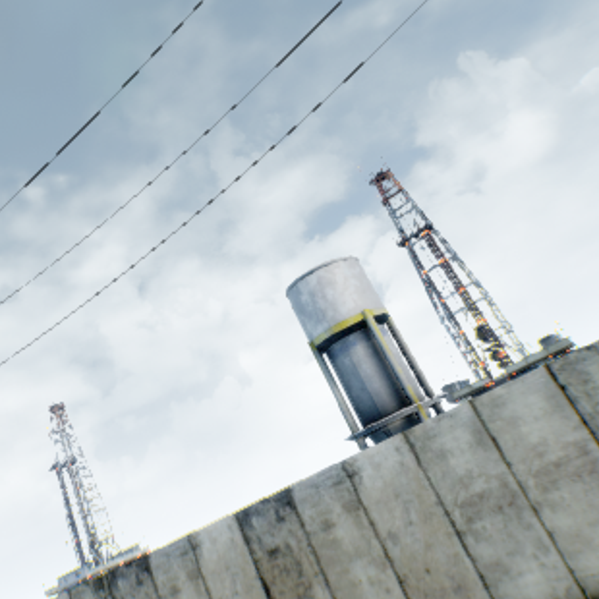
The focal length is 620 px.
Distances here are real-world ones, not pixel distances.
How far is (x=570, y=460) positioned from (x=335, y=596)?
174 inches

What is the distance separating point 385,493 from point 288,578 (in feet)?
7.99

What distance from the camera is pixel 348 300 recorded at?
100ft

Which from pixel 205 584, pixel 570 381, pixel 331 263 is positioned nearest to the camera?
pixel 570 381

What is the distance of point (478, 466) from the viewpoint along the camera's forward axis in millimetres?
10337

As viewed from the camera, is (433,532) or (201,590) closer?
(433,532)

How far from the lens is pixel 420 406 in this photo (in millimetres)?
29124

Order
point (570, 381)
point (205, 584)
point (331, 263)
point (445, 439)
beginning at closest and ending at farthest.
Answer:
point (570, 381) → point (445, 439) → point (205, 584) → point (331, 263)

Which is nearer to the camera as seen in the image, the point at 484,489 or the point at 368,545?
the point at 484,489

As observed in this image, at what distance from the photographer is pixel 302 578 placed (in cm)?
1153

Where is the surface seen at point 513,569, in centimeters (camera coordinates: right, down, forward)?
(292, 376, 1010)

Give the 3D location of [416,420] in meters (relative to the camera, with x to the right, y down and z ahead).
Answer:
(4.87, 5.12, 29.70)

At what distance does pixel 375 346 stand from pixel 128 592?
748 inches

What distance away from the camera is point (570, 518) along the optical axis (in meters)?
9.80

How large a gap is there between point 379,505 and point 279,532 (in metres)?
2.00

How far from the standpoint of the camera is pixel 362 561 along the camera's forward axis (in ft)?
36.4

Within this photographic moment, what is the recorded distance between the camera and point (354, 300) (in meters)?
30.6

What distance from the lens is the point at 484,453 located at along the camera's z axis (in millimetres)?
10307

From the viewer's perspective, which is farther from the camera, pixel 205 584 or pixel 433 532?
pixel 205 584

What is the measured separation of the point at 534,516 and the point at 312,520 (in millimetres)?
3540

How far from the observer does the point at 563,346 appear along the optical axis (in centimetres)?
6981

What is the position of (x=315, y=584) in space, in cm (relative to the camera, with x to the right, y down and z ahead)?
(14, 474, 1141)

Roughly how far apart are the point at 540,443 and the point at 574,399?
32.1 inches
